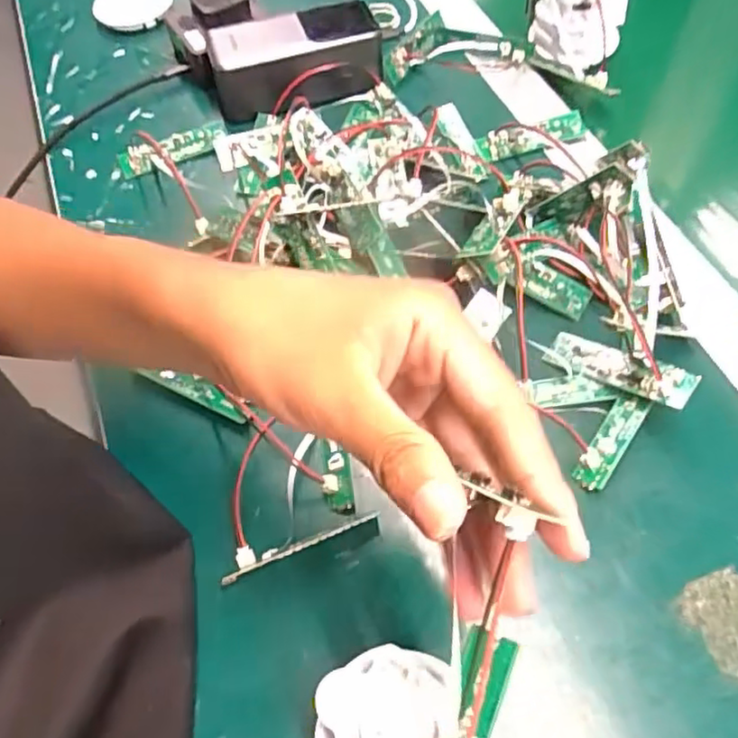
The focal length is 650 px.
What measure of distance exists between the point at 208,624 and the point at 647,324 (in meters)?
0.272

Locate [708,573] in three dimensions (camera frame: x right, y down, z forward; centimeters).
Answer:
(16.6, 10.0, 31.5)

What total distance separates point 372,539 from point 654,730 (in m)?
0.152

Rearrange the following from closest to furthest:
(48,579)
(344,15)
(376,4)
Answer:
(48,579)
(344,15)
(376,4)

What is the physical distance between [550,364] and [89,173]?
1.184ft

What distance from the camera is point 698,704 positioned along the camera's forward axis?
0.286 m

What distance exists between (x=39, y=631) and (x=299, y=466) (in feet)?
0.442

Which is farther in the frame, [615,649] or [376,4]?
[376,4]

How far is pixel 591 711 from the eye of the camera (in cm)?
28.6

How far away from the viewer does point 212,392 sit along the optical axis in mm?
376

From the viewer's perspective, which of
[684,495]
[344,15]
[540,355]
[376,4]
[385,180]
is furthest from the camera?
[376,4]

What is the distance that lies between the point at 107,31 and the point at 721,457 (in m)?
0.580

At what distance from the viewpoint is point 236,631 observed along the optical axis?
31.9 cm

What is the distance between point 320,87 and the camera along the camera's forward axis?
1.589ft

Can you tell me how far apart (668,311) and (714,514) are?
121mm

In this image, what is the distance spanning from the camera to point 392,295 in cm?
20.4

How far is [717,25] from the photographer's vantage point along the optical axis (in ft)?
3.036

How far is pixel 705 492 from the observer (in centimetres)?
33.2

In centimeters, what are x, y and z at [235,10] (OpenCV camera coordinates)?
(-10.5, -28.0, 50.5)

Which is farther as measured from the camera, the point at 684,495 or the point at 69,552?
the point at 684,495

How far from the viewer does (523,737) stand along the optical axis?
0.282 meters

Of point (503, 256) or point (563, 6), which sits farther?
point (563, 6)

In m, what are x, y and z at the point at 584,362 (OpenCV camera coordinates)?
(0.122, -0.004, 0.365)
